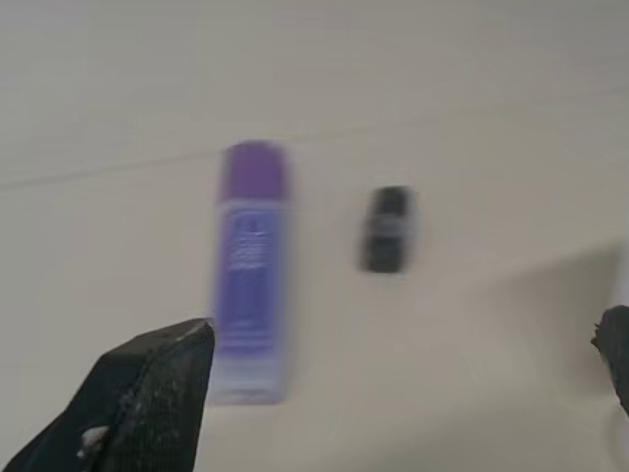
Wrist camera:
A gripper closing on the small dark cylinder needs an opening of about 0.017 m.
